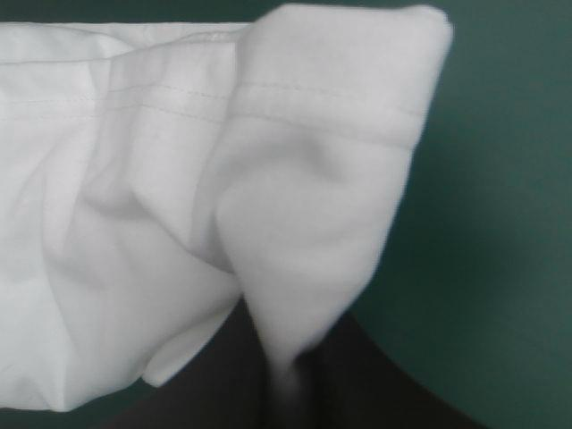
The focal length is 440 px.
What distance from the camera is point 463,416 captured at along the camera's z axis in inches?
2.48

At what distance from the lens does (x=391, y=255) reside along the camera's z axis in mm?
183

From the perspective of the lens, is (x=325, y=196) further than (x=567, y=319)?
No

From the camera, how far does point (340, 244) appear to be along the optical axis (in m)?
0.085

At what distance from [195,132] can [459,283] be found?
12.0 cm

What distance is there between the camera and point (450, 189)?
6.84 inches

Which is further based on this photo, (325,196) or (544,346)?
(544,346)

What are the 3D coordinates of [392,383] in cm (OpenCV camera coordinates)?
(1.7, 3.1, 7.2)

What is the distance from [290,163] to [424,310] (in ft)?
0.396

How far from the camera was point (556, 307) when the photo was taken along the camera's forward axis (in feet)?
0.546

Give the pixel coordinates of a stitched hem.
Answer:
(313,98)

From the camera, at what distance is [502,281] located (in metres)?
0.171

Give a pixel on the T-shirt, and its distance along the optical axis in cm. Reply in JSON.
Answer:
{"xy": [179, 179], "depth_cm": 12.4}

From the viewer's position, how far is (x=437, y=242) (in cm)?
17.7

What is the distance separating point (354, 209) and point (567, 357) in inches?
5.45

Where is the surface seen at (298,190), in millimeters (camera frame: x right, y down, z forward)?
(3, -1, 87)

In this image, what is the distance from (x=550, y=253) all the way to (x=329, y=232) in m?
0.122

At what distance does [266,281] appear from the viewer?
89mm

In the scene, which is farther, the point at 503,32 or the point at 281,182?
the point at 503,32
